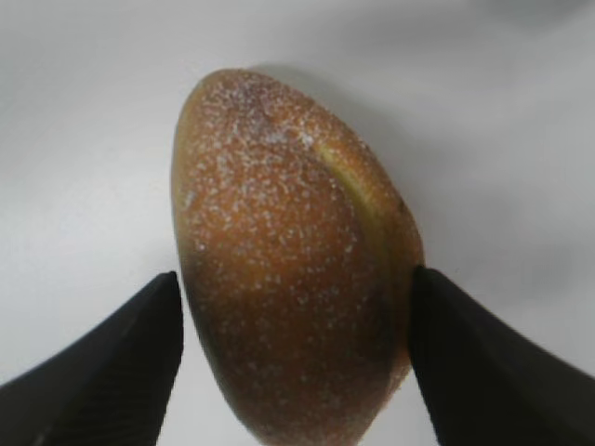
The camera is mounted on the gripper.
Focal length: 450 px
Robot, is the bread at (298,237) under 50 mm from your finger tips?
yes

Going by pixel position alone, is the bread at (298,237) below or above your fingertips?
above

